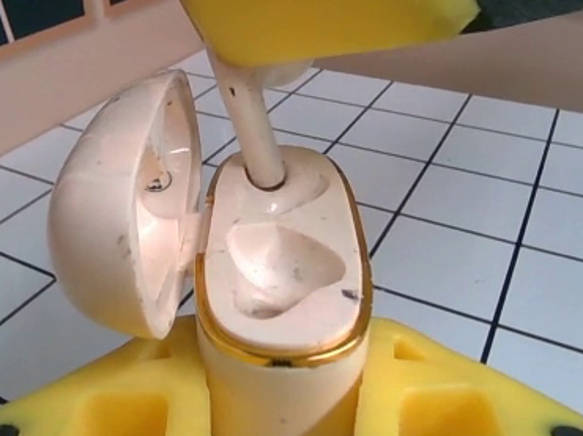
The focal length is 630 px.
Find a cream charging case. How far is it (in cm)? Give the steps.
Location: (274, 258)
Edges: (93, 121), (357, 388)
Size in pixels = sqrt((357 - 93)**2 + (388 - 121)**2) = 375 px
Real size ~ 4.6 cm
Distance from the camera = focal length * real size / size in pixels = 630 * 4.6 / 375 = 7.7 cm
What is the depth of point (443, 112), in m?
0.72
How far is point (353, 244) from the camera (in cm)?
8.4
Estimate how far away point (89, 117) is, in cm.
73.2
